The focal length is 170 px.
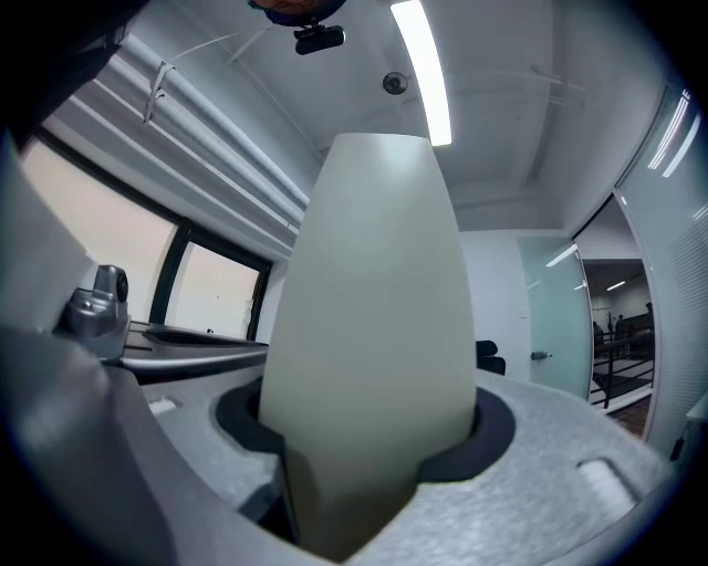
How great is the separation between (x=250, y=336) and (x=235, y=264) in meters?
0.732

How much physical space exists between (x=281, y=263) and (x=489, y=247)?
2470mm

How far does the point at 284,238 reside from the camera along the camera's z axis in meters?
1.540

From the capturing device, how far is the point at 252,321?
1509mm

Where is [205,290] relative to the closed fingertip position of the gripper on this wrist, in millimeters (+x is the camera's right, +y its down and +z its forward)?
(-1348, 46, 1088)

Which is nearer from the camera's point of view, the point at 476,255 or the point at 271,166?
the point at 271,166

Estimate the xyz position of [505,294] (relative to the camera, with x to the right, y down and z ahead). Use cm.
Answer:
(168.7, 17.6, 153.0)

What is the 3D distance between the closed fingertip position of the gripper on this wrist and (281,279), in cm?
167.1

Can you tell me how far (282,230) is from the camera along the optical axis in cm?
135.5

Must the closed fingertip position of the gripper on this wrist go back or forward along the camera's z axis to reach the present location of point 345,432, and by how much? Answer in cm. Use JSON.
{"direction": "back", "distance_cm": 5.1}

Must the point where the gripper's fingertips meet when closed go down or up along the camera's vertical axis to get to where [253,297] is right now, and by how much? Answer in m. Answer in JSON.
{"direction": "down", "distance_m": 0.145}

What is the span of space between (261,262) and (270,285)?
26.6 centimetres

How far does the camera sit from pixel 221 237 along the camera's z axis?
1245 millimetres

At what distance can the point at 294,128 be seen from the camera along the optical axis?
1.665 m

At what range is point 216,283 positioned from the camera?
4.210ft

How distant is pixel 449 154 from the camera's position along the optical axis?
6.141 ft

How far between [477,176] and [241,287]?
3601mm

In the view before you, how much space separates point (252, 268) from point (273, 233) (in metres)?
0.451

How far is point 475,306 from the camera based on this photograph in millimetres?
1652

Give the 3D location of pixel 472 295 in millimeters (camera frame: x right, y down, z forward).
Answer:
(1343, 191, 1701)

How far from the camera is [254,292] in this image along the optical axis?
1.620 metres

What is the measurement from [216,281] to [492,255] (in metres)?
3.022

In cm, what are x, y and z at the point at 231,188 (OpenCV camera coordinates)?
(-86.4, -63.0, 91.5)

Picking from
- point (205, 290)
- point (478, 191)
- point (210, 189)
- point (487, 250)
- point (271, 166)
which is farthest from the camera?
point (478, 191)

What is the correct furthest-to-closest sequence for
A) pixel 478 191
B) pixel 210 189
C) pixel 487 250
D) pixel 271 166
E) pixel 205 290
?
pixel 478 191
pixel 487 250
pixel 271 166
pixel 205 290
pixel 210 189
